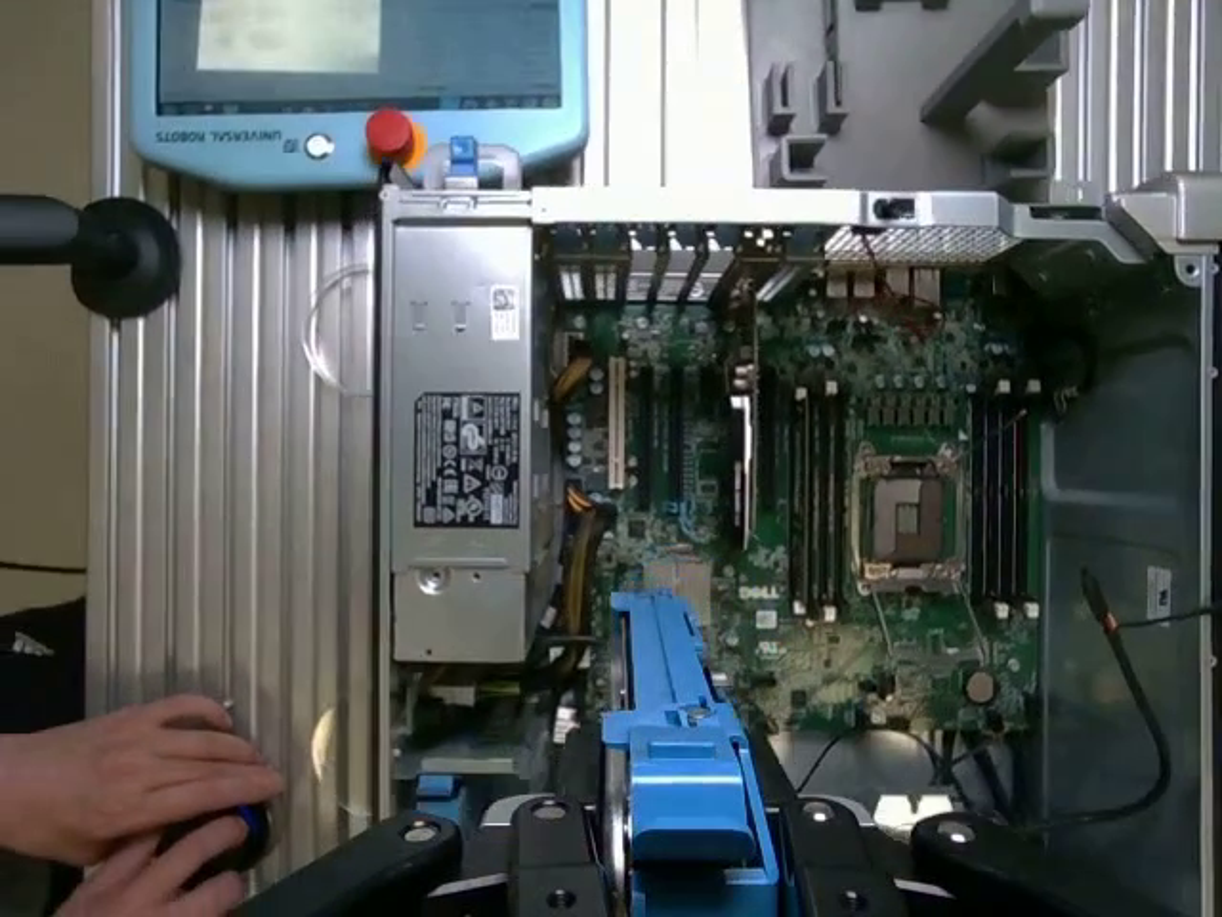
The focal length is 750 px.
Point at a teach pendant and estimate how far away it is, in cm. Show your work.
Pixel: (365, 79)
Edges: (130, 95), (585, 95)
Apparent size = 585 - 130 = 455 px
True size ~ 29.8 cm
Depth = focal length * true size / apparent size = 750 * 29.8 / 455 = 49.1 cm
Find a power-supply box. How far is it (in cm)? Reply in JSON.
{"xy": [461, 440], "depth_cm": 35.8}
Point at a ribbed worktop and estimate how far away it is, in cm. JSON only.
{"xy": [231, 480], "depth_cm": 53.0}
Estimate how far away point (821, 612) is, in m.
0.492
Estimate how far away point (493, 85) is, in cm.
48.8
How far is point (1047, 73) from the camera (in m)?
0.488
